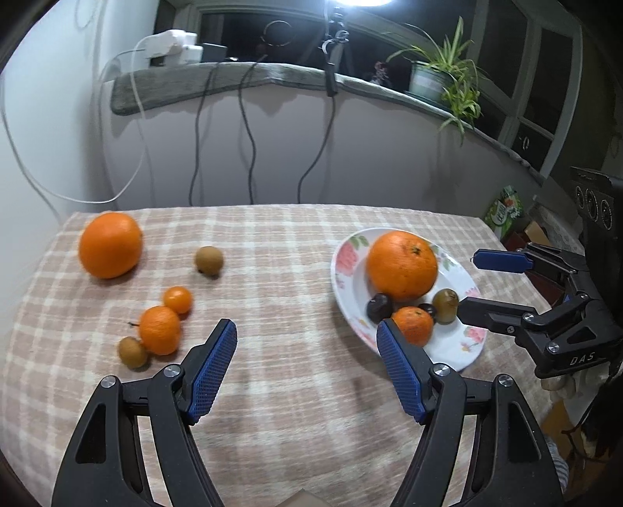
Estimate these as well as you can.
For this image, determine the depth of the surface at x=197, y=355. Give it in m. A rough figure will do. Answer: 0.08 m.
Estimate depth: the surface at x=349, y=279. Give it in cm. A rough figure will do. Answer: 22 cm.
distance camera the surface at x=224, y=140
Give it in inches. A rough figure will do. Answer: 16 in.
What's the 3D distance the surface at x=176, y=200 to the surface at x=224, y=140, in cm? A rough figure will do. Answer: 17 cm.
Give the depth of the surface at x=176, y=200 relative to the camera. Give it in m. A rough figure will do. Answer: 0.46 m.
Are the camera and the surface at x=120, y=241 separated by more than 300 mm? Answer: No.
